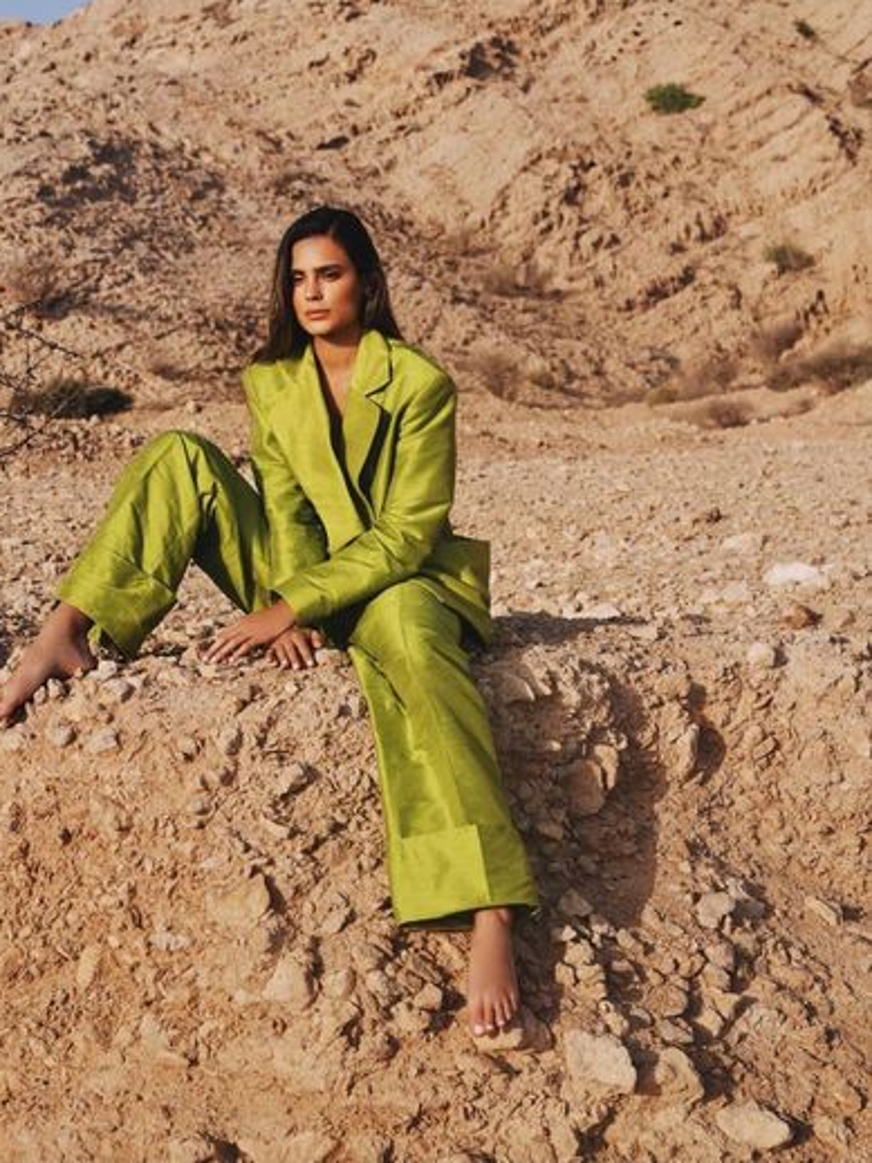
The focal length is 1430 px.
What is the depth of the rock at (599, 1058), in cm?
237.1
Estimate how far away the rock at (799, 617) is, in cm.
396.1
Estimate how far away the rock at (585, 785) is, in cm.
291.2
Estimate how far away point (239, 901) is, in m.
2.55
